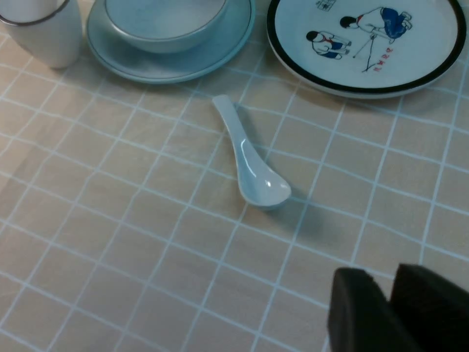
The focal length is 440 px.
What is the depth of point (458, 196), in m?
0.378
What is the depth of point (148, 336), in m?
0.347
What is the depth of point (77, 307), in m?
0.363
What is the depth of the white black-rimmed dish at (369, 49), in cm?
41.2
